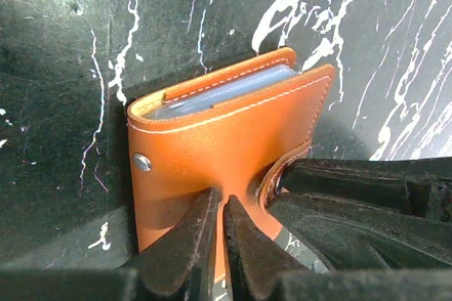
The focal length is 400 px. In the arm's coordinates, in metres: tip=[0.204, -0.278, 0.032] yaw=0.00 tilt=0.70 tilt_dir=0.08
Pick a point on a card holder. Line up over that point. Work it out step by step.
Card holder: pixel (234, 147)
Going straight down, the gripper lands at: (191, 172)
Gap right in the image ≈ 0.008 m
Gap up in the image ≈ 0.022 m
Image right, in the arm's axes = (cos(yaw), sin(yaw)) = (cos(0.00), sin(0.00)) = (1.000, 0.000)
Image up, in the arm's axes = (-sin(yaw), cos(yaw)) = (0.000, 1.000)
Move = gap right × image right + gap up × image up = 0.008 × (1.000, 0.000) + 0.022 × (0.000, 1.000) = (0.008, 0.022) m
New position = tip + move = (0.204, -0.278) + (0.008, 0.022) = (0.212, -0.256) m
Length of the move = √(0.008² + 0.022²) = 0.023 m
Lined up to begin with (within 0.02 m)? 0.023 ≥ 0.02, so no
